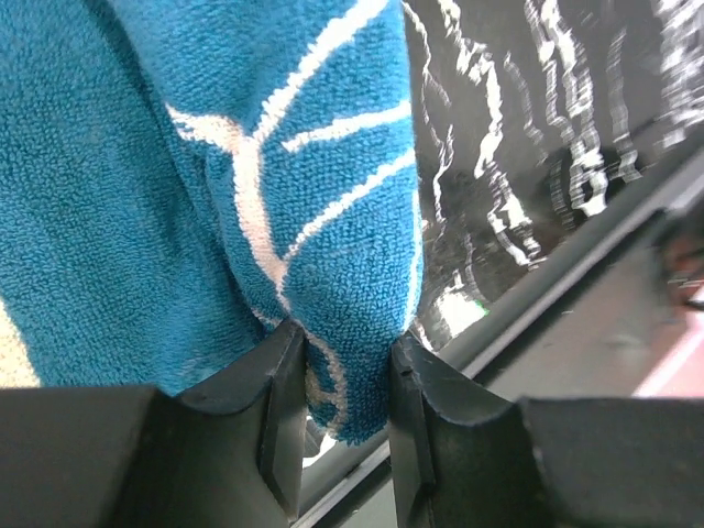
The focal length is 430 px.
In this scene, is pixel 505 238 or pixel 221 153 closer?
pixel 221 153

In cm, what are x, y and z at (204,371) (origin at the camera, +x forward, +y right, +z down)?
(13.5, -4.7, 3.3)

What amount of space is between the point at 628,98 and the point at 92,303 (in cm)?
29.0

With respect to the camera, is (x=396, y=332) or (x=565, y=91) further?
(x=565, y=91)

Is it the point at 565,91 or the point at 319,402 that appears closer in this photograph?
the point at 319,402

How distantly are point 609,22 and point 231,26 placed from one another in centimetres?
22.5

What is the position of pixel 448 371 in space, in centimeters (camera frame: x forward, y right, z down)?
(9.3, 2.1, 2.2)

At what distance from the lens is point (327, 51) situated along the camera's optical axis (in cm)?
9.4

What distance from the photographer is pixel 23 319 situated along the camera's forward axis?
11.6cm

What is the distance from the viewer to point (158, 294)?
12.9cm

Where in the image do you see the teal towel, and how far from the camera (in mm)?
(164, 164), 125 mm

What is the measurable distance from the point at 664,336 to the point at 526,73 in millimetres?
240

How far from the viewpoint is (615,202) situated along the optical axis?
0.881 feet

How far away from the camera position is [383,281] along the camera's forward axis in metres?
0.108

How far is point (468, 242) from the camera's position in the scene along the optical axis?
0.216 meters

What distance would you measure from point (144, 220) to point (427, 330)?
0.463 ft

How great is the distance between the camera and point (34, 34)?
11.4 cm

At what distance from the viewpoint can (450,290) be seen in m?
0.217
